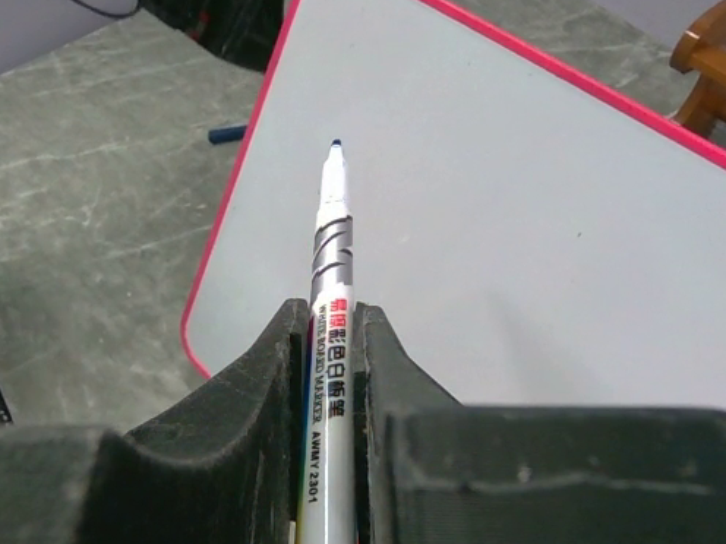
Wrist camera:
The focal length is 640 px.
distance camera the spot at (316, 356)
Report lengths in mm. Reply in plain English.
Seen from the camera, the spot at (316, 356) lies at a depth of 130 mm.
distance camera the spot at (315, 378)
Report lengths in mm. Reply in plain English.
Relative to the camera, the spot at (315, 378) sits at a depth of 124 mm.
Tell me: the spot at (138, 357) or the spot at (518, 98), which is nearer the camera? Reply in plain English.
The spot at (138, 357) and the spot at (518, 98) differ in depth, and the closer of them is the spot at (518, 98).
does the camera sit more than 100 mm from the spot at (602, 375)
yes
